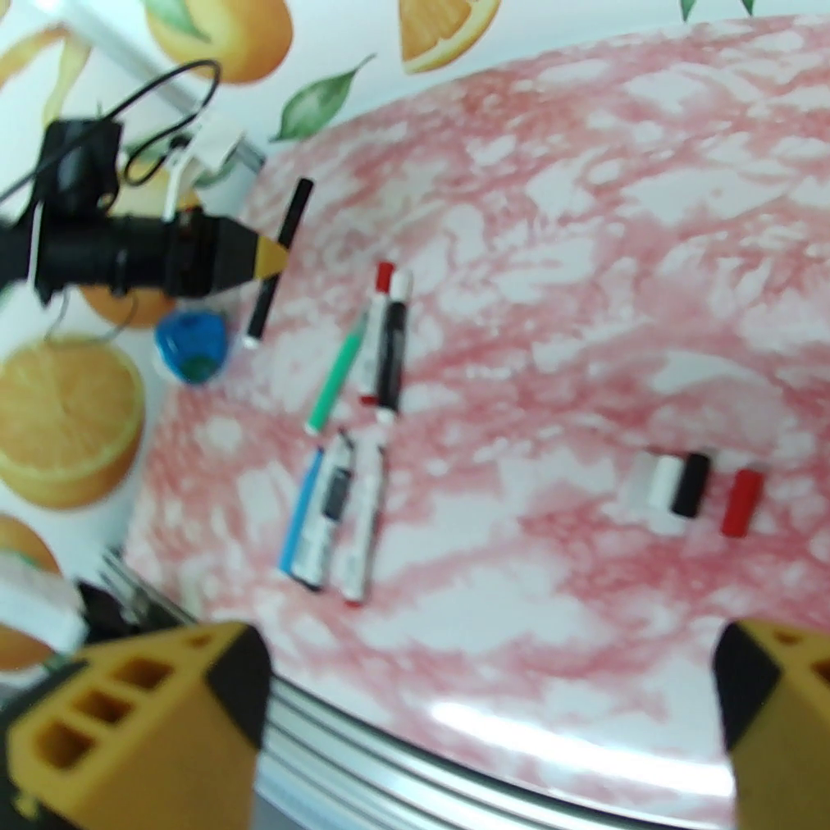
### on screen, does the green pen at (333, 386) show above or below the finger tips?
above

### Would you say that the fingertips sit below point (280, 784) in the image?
no

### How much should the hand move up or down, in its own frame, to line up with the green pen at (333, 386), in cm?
12.9 down

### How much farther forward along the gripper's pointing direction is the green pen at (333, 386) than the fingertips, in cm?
37.5

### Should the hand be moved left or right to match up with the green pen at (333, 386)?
left

